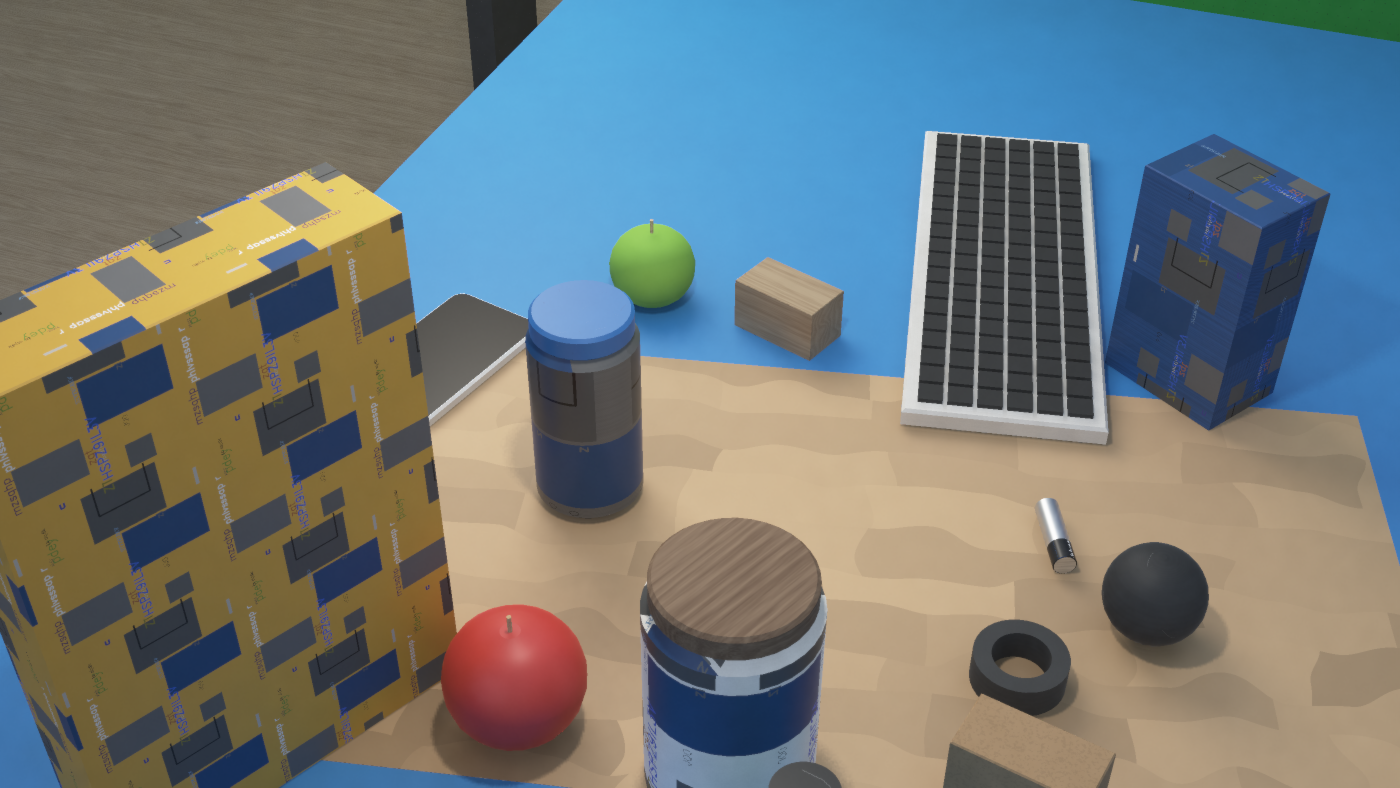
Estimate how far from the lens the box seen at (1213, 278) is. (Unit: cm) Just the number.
99.5
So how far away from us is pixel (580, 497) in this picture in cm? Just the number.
96.4
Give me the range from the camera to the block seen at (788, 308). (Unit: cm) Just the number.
109.0
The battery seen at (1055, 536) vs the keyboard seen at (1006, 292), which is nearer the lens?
battery
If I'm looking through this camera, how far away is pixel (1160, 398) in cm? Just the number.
107.1
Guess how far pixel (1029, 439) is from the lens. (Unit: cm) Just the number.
104.1
